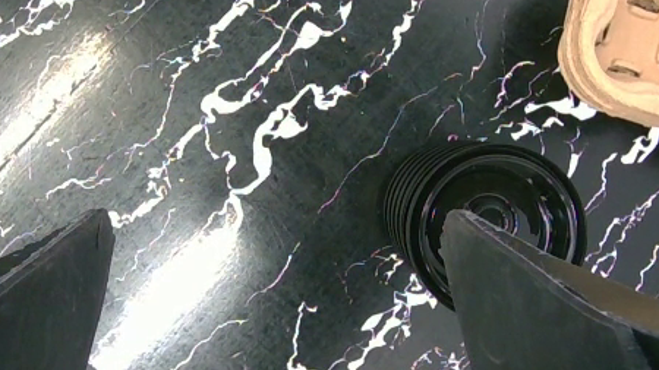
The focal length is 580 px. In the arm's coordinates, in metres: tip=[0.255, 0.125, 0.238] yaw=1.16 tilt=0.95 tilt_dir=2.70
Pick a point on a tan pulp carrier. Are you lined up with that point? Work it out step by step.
Tan pulp carrier: at (658, 25)
Going straight down, the gripper lands at: (266, 204)
Gap right in the picture ≈ 0.248 m
Gap up in the picture ≈ 0.111 m
Picture right, in the arm's axes = (cos(yaw), sin(yaw)) = (cos(1.16), sin(1.16)) = (0.399, 0.917)
Picture up, in the arm's axes = (-sin(yaw), cos(yaw)) = (-0.917, 0.399)
Move = gap right · picture right + gap up · picture up = 0.248 · (0.399, 0.917) + 0.111 · (-0.917, 0.399) = (-0.003, 0.272) m
Target = tip + move = (0.255, 0.125) + (-0.003, 0.272) = (0.252, 0.397) m
Distance to move = √((-0.003)² + 0.272²) = 0.272 m
Lined up (within 0.02 m)? 0.272 ≥ 0.02, so no
